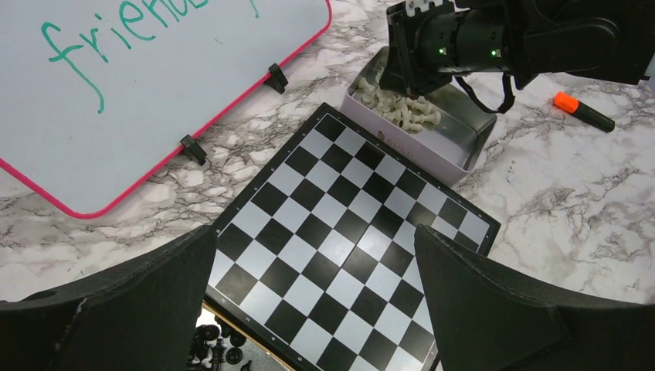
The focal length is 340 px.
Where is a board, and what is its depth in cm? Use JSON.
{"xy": [314, 286], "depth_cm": 36.0}
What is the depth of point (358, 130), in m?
0.447
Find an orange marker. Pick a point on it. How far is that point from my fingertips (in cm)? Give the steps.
Where the fingertips would meet: at (314, 231), depth ≈ 14.9 cm
Orange marker: at (581, 111), depth ≈ 54.6 cm
Forward = object depth - fingertip depth = 54.6 - 14.9 = 39.7 cm
Right of the fingertips ≈ 42.1 cm
Down from the fingertips ≈ -14.7 cm
Distance = sqrt(forward^2 + right^2 + down^2) = sqrt(39.7^2 + 42.1^2 + (-14.7)^2) = 59.7 cm
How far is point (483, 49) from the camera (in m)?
0.284
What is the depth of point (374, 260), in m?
0.382
